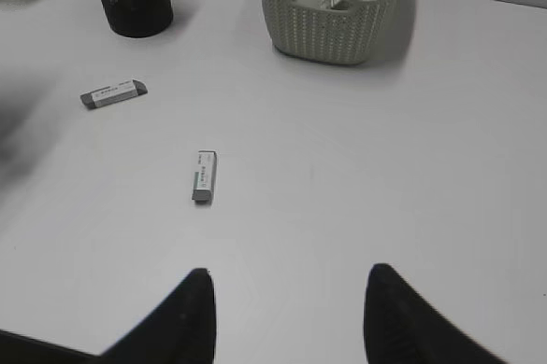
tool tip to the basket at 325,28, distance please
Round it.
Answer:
Roughly 0.41m.
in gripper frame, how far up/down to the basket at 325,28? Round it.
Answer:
Up 0.04m.
